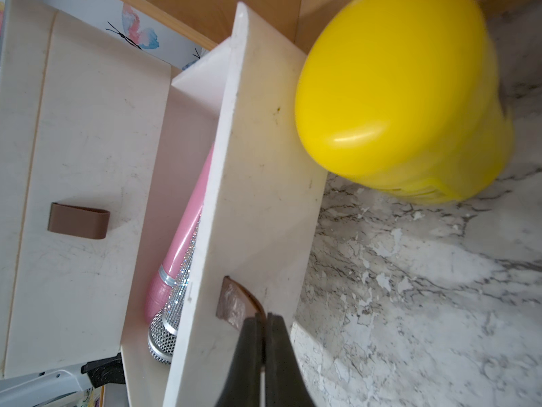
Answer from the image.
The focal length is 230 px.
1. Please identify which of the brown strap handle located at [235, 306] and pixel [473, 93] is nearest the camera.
pixel [473, 93]
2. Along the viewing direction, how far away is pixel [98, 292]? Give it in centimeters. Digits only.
18.7
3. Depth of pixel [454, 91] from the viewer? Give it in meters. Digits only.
0.077
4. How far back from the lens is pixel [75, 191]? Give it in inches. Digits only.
6.4
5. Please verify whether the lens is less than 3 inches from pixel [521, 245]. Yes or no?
no
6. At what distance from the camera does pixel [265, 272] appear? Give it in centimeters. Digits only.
13.1
